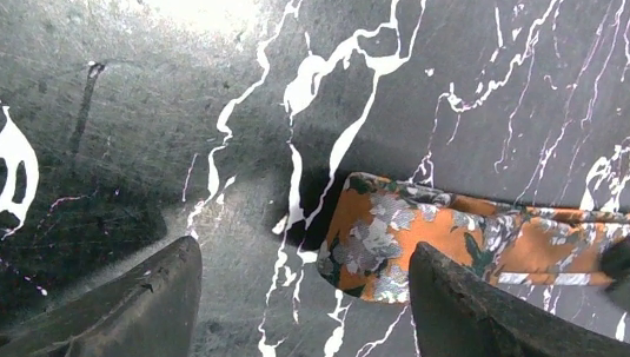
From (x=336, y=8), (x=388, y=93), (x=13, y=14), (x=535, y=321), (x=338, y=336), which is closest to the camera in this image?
(x=535, y=321)

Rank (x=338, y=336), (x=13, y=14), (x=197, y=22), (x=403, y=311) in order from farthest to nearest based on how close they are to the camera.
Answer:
1. (x=403, y=311)
2. (x=338, y=336)
3. (x=197, y=22)
4. (x=13, y=14)

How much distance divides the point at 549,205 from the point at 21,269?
0.25 meters

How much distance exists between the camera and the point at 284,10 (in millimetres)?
156

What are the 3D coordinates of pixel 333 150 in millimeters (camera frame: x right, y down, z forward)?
(7, -10, 183)

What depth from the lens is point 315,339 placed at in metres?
0.21

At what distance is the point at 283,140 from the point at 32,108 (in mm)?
74

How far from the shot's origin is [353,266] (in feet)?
0.52

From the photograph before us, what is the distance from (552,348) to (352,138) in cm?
12.4

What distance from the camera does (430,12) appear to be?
190mm

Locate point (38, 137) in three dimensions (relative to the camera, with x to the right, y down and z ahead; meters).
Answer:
(-0.070, -0.010, 0.128)

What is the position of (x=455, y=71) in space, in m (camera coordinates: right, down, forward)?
(0.056, -0.043, 0.206)

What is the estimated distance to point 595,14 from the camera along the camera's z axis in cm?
25.1

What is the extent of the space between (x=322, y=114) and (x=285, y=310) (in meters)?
0.07

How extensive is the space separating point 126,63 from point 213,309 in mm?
87

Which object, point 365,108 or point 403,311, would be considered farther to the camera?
point 403,311

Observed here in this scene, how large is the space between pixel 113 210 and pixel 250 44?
0.206ft

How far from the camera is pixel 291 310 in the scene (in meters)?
0.20

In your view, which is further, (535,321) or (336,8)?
(336,8)

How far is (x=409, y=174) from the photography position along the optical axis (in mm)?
210

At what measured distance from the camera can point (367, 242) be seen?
0.16 metres

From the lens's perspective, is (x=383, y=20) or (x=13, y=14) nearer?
(x=13, y=14)

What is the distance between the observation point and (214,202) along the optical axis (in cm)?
16.2
